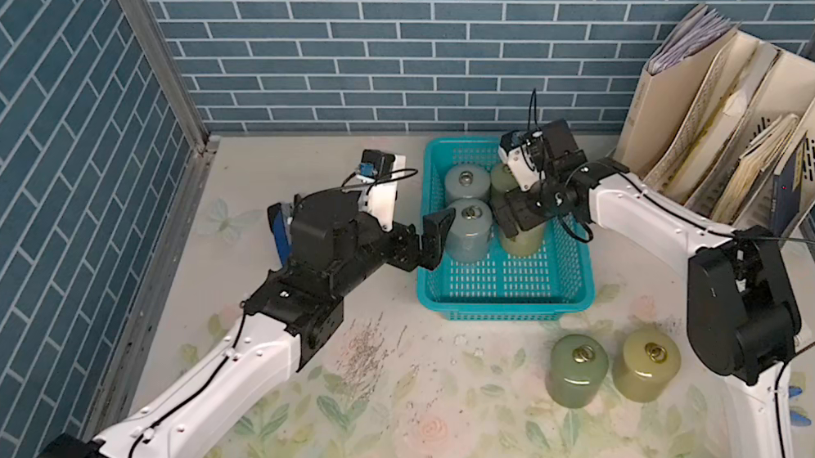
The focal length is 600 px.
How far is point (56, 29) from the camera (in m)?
0.846
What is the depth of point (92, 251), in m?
0.918
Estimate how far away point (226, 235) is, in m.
1.082
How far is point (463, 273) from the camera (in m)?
1.034
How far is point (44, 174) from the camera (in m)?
0.810
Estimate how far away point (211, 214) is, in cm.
111.4
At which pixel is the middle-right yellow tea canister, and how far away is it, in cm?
(527, 241), 102.7 cm
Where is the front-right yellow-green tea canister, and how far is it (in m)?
(646, 365), 0.839 m
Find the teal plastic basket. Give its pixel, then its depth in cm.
(439, 156), 108.7 cm
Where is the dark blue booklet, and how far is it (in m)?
(785, 204), 0.978 m
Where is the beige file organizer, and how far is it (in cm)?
(758, 134), 94.1 cm
